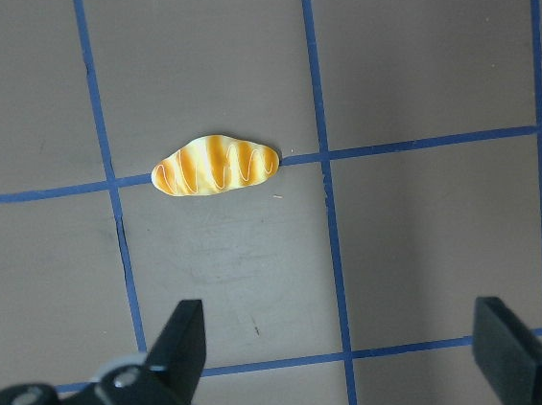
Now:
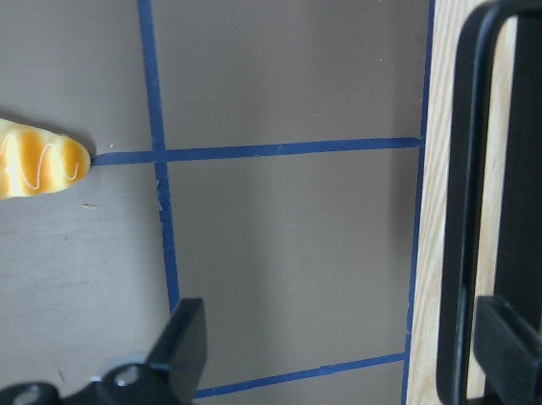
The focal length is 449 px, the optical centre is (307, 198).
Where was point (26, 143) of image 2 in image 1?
[241, 149]
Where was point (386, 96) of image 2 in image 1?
[501, 94]
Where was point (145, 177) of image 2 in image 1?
[315, 173]
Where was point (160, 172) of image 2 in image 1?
[325, 168]
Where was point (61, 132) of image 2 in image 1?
[260, 143]
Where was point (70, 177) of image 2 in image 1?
[268, 171]
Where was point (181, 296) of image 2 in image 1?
[343, 266]
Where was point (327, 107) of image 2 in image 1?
[451, 108]
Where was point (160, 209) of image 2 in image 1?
[326, 196]
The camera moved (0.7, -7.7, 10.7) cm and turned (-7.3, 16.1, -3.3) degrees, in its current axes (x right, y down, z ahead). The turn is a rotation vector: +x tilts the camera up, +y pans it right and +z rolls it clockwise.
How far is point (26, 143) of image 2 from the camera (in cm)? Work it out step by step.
Match in image 1: (241, 149)
Lens distortion: small
Without the rotation = (241, 149) rotated by (7.3, -16.1, 3.3) degrees = (104, 75)
Parallax in x = 104 - 26 = 78 px
Pixels from centre = 104 - 307 = -203 px
Depth = (focal length * move right - pixels from centre * move ahead) / parallax = (449 * 0.7 - (-203) * 10.7) / 78 = (314.3 - (-2172.1)) / 78 = 2486.4 / 78 = 31.9 cm
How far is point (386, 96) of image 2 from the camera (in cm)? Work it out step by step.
Match in image 1: (501, 94)
Lens distortion: small
Without the rotation = (501, 94) rotated by (7.3, -16.1, 3.3) degrees = (375, 50)
Parallax in y = 50 - 96 = -46 px
Pixels from centre = 50 - 198 = -148 px
Depth = (focal length * move down - pixels from centre * move ahead) / parallax = (449 * (-7.7) - (-148) * 10.7) / (-46) = (-3457.3 - (-1583.6)) / (-46) = -1873.7 / (-46) = 40.7 cm
